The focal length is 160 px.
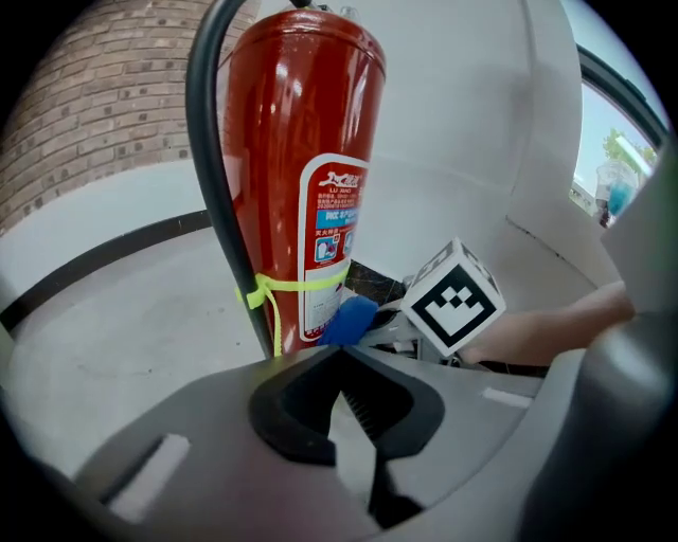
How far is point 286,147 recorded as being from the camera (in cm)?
7.2

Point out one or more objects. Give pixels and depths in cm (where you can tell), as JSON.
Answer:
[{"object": "brick wall", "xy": [85, 139]}, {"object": "extinguisher", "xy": [299, 179], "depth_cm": 8.3}, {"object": "cloth", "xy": [349, 317]}]

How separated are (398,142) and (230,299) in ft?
1.655

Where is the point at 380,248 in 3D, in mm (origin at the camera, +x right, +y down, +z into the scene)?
(99, -48, 350)

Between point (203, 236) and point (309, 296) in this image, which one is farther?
point (203, 236)

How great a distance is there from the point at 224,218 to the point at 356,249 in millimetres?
338

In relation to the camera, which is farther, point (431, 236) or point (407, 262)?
point (407, 262)

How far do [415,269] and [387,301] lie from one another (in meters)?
0.111

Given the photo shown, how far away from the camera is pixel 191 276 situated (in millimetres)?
374

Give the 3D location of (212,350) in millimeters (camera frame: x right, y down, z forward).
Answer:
(-232, 152, 234)

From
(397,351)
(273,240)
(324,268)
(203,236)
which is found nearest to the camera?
(273,240)

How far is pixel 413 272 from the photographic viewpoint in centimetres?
32.1

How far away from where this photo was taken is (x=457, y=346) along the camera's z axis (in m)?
0.104

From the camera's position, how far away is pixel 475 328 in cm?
9.7

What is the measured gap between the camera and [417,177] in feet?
0.834

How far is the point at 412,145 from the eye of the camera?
238mm

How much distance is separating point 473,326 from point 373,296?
308mm

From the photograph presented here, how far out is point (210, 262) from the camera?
1.464 feet
